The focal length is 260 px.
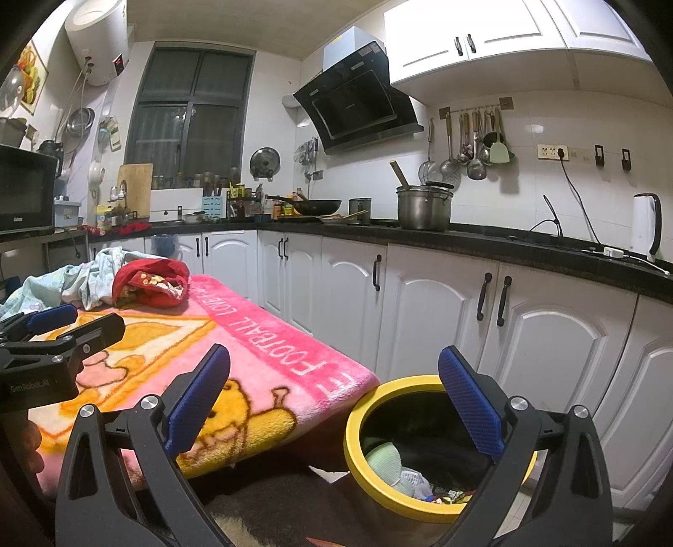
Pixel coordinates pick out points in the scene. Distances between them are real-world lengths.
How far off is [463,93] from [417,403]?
1.369 metres

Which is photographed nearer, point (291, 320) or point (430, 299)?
point (430, 299)

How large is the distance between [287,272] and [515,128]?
4.745 feet

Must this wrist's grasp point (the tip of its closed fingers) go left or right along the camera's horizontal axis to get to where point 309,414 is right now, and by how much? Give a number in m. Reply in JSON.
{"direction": "left", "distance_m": 0.030}

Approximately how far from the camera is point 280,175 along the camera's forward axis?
2.356m

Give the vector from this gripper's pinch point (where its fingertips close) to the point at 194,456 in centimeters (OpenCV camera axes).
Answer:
(-13.4, 13.4, 4.5)

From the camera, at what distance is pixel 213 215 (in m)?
2.058

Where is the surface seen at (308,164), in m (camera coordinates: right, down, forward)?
(-0.238, -1.026, 2.205)

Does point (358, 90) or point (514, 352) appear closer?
point (514, 352)

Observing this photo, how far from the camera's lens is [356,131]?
5.024 feet

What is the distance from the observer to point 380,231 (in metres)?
0.856

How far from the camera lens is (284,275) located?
153.1 centimetres

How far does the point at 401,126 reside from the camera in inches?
49.14

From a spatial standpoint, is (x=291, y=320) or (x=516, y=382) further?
(x=291, y=320)

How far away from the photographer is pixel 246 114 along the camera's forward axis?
203.9cm

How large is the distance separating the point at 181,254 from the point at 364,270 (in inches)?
49.34

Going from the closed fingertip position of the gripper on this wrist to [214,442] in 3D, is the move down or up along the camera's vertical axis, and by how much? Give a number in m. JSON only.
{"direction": "down", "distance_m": 0.128}

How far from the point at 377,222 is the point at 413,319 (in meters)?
0.798

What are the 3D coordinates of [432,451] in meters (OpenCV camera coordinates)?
(0.192, 0.341, 0.392)

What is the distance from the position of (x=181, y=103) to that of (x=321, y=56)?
4.838 ft

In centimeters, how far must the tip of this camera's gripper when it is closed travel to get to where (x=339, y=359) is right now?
26.5

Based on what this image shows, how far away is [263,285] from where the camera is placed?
183.8cm

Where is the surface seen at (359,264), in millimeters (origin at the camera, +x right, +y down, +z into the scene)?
(96, -47, 974)

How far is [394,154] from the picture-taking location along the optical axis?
1432 millimetres

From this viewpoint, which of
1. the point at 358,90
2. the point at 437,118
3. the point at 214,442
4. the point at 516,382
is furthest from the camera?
the point at 358,90

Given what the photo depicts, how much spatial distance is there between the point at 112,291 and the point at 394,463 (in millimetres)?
725

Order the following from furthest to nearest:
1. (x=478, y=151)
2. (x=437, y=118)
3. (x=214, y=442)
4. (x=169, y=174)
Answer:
1. (x=169, y=174)
2. (x=437, y=118)
3. (x=478, y=151)
4. (x=214, y=442)
